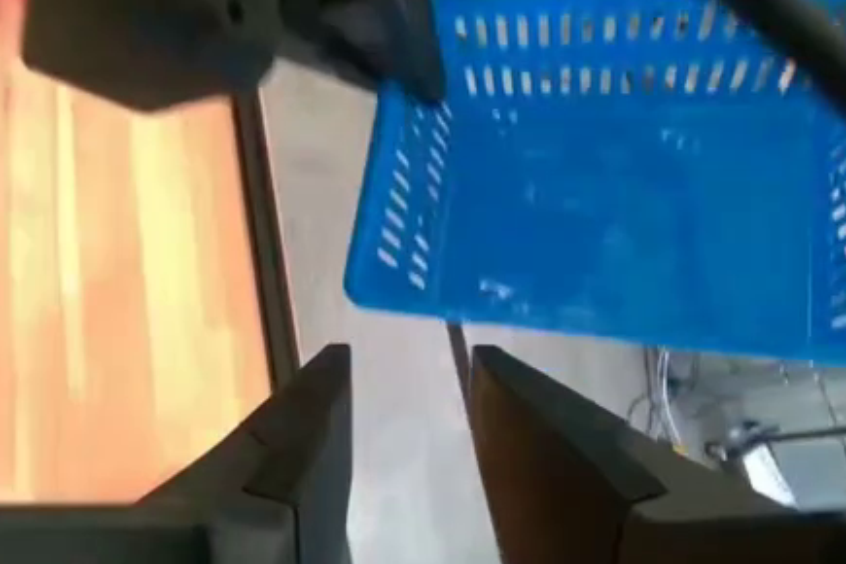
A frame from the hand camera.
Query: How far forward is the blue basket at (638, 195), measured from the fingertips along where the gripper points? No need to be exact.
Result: 156 millimetres
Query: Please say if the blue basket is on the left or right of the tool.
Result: Right
